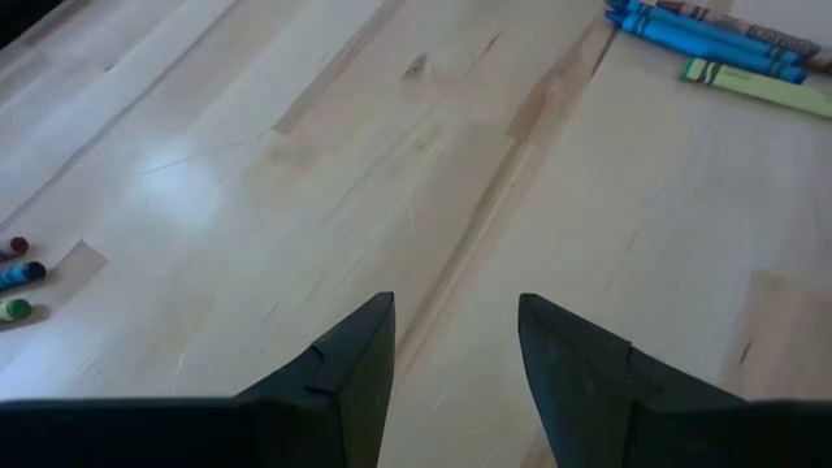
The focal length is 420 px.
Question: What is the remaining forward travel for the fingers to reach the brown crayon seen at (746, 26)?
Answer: About 4.8 inches.

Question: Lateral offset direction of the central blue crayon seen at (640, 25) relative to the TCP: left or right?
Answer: Right.

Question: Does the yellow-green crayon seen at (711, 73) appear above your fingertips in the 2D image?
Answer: Yep.

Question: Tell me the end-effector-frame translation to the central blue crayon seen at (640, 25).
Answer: Right by 3.9 inches / up by 3.3 inches / forward by 5.3 inches.

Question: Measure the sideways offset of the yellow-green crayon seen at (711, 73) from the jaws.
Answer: Right by 4.8 inches.

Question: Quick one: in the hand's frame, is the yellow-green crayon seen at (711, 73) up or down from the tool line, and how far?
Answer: Up by 2.4 inches.

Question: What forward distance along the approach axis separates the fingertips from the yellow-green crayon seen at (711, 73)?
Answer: About 4.2 inches.

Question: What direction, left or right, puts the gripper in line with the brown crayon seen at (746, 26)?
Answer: Right.

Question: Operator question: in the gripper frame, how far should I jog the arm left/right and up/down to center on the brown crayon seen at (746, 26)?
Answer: Right by 5.7 inches / up by 3.2 inches.

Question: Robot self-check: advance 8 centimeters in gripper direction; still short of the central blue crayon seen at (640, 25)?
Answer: Yep.

